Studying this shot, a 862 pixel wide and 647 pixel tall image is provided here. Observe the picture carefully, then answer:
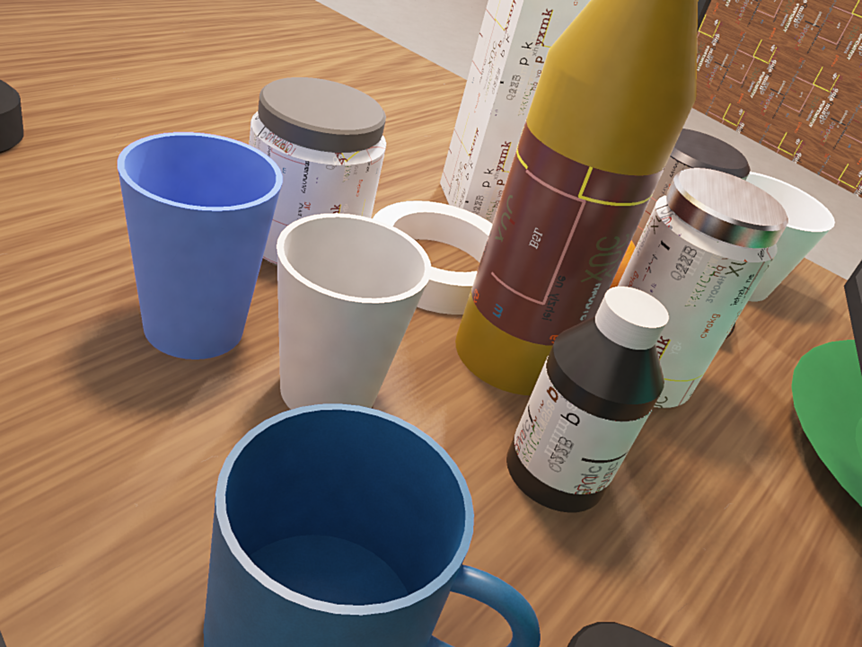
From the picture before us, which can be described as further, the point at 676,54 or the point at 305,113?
the point at 305,113

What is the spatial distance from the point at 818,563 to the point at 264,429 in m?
0.309

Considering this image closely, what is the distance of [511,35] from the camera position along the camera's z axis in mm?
511

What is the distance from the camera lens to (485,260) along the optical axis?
0.434 meters

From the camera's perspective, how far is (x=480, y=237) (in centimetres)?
55.4

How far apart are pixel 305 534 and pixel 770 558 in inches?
9.61

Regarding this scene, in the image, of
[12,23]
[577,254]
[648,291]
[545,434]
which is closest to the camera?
[545,434]

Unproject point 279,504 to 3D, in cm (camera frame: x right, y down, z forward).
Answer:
(-6.3, 7.6, 31.5)

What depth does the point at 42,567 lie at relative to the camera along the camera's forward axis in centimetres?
30.3

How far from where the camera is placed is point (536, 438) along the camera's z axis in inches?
14.78

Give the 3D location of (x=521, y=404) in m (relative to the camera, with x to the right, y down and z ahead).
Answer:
(0.053, 0.048, 0.447)

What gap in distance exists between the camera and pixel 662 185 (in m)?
0.503

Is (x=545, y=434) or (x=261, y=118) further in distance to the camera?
(x=261, y=118)

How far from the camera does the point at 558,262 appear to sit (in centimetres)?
39.7

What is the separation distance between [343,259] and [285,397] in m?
0.080

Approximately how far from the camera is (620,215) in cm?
38.2

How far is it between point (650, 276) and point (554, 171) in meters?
0.097
